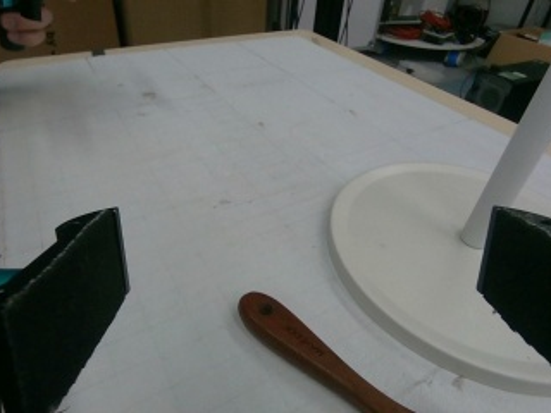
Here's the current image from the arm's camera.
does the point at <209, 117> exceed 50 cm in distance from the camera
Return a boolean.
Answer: false
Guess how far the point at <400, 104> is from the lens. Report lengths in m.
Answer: about 0.489 m
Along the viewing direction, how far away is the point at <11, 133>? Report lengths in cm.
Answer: about 36.9 cm
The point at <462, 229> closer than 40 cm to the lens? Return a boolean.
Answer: true
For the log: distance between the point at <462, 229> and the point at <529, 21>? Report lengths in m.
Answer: about 3.306 m
